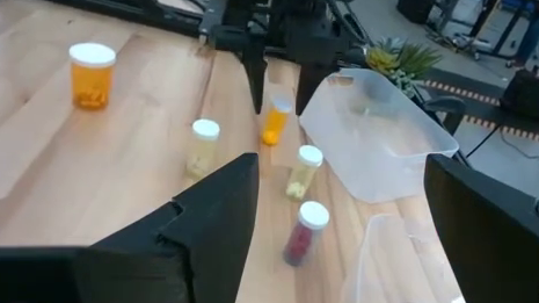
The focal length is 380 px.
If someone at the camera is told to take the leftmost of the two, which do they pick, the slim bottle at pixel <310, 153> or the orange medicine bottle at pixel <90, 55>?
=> the orange medicine bottle
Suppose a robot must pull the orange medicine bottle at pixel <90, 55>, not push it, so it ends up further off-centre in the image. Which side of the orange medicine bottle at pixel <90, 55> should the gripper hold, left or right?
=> left
